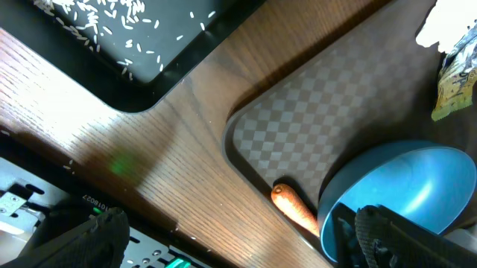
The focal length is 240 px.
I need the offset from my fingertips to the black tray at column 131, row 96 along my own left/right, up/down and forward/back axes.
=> 8.9 cm left, 1.3 cm up, 12.1 cm forward
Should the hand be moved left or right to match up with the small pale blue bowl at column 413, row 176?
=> right
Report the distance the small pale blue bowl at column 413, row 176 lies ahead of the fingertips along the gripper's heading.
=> 20.0 cm
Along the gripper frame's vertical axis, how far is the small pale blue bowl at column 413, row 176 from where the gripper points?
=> 12.4 cm down
